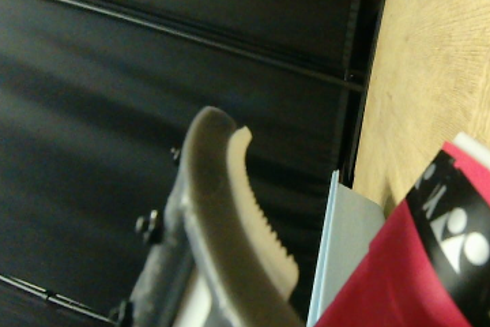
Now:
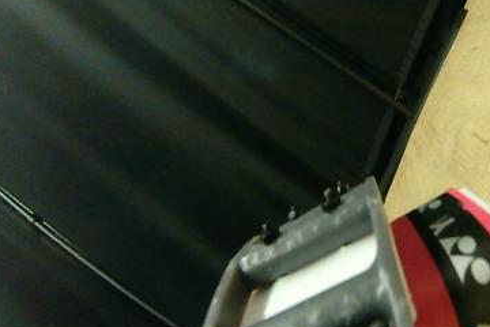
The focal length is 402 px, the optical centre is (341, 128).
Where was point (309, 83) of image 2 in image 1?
[264, 79]
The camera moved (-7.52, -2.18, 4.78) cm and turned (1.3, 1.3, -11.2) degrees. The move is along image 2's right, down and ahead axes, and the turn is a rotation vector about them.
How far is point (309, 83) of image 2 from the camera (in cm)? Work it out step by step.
Same point in image 1: (264, 79)
Lens distortion: small
Without the rotation = (264, 79) rotated by (-1.3, -1.3, 11.2) degrees = (265, 73)
Disparity in x = 265 - 309 = -44 px
Pixels from centre = 265 - 341 = -76 px
Depth = (focal length * move right - pixels from centre * move ahead) / disparity = (402 * (-7.52) - (-76) * 4.78) / (-44) = (-3023.04 - (-363.28)) / (-44) = -2659.76 / (-44) = 60.4 cm
